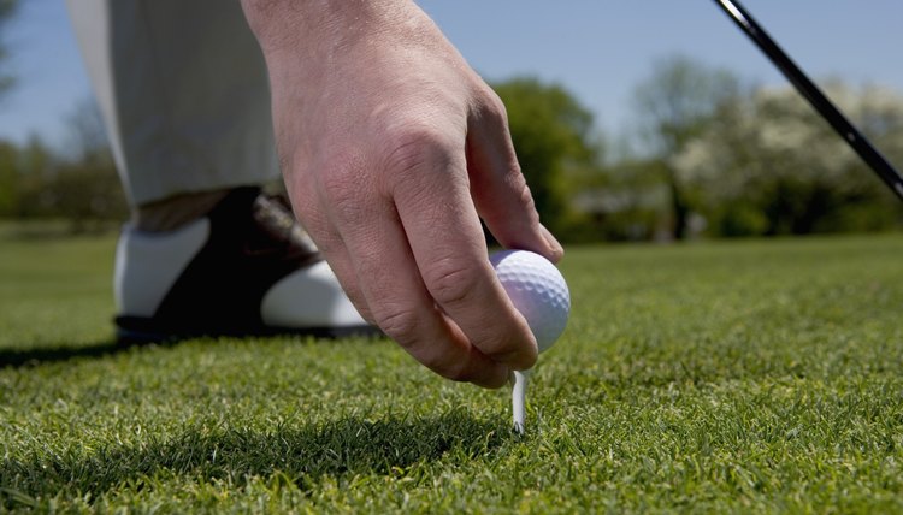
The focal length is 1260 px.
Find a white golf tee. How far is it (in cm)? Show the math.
Pixel: (519, 398)
Edge pixels: (518, 432), (519, 371)
Span in the image = √((519 − 518)² + (432 − 371)²) = 61 px
True span ≈ 2.9 cm
Depth = focal length × true span / span in the image = 1260 × 2.9 / 61 = 59.9 cm
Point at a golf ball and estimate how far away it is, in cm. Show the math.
Pixel: (535, 292)
Edge pixels: (509, 250), (560, 335)
Span in the image = √((560 − 509)² + (335 − 250)²) = 99 px
True span ≈ 4.7 cm
Depth = focal length × true span / span in the image = 1260 × 4.7 / 99 = 59.8 cm
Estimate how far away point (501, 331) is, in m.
0.524
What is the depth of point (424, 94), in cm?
52.7
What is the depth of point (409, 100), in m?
0.522
